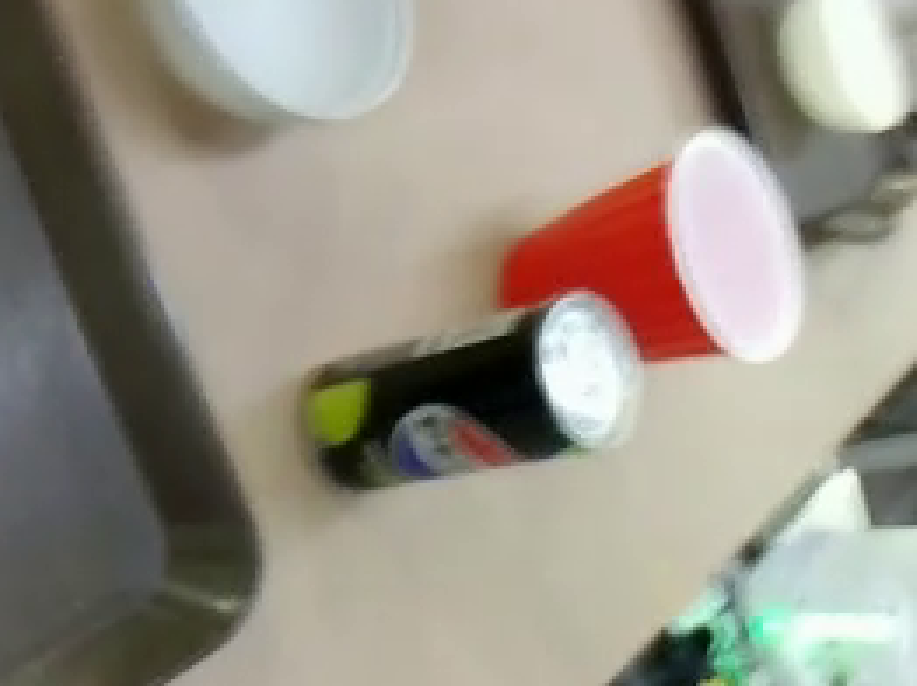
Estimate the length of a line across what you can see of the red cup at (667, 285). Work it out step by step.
Physical size ≈ 8.6 cm
Opposite edges: (610, 190), (709, 355)
Size in the image = √((709 − 610)² + (355 − 190)²) = 192 px
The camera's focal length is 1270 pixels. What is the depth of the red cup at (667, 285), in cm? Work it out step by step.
Distance = focal length × physical size ÷ size in the image = 1270 × 8.6 ÷ 192 = 56.9 cm
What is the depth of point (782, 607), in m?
1.100
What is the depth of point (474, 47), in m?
0.630
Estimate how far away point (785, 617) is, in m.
1.103
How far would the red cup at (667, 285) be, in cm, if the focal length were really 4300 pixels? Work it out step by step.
Distance = focal length × physical size ÷ size in the image = 4300 × 8.6 ÷ 192 = 192.6 cm
